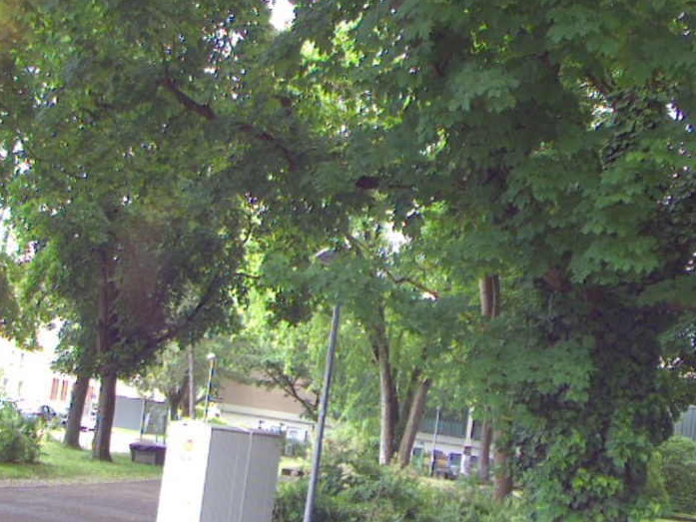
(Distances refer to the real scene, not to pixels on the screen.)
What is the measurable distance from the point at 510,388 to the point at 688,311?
169cm

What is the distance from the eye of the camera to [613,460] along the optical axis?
8.47 m

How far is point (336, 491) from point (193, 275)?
34.8 feet

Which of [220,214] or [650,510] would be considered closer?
[650,510]

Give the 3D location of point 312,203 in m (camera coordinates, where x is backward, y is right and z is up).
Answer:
(-11.33, -0.42, 0.61)

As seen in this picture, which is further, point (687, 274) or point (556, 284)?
point (687, 274)

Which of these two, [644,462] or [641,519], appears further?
[641,519]

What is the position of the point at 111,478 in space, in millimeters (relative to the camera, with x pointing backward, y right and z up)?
(-21689, -5394, -4744)

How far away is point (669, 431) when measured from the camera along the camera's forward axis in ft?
29.3

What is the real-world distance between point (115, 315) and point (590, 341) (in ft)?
66.9

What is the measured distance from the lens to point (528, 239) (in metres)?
7.27

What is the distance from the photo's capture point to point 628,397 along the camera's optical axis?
8.59 m

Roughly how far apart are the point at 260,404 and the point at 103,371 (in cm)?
4554

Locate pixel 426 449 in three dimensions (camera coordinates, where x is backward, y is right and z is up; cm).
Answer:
(-6898, 551, -1279)

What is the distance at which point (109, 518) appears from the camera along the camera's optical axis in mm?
13323

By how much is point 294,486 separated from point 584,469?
8444 millimetres

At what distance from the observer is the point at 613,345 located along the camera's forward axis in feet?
28.4

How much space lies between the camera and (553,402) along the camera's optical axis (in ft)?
29.2

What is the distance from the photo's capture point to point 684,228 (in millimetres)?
8621

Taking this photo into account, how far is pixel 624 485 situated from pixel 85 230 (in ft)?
50.0

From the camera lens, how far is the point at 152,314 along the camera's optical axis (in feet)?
85.7

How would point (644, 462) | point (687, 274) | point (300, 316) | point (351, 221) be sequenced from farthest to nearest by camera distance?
point (300, 316) → point (351, 221) → point (687, 274) → point (644, 462)

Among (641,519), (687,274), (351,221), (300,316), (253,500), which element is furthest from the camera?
(300,316)
